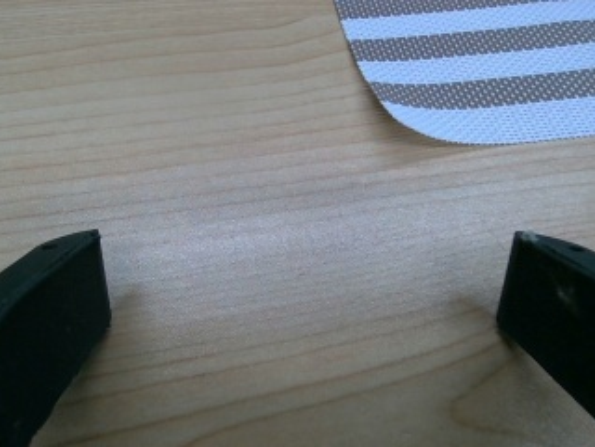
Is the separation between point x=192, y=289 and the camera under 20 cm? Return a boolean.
true
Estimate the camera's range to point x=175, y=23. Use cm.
13.9
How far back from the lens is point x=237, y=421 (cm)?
8.7
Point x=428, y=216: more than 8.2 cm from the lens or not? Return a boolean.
true
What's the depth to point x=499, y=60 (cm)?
14.0
